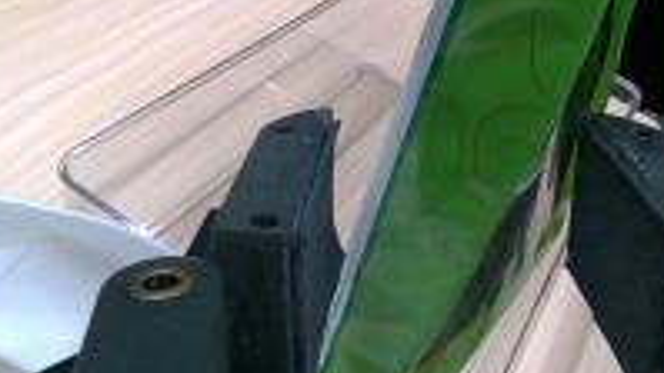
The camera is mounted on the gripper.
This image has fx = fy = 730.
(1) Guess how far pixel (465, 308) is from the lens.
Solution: Roughly 120mm.
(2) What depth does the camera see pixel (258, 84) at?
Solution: Roughly 420mm.
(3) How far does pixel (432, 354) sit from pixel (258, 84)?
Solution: Roughly 315mm.
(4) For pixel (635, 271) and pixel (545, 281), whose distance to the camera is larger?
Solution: Pixel (545, 281).
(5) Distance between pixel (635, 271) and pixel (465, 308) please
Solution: Roughly 38mm.
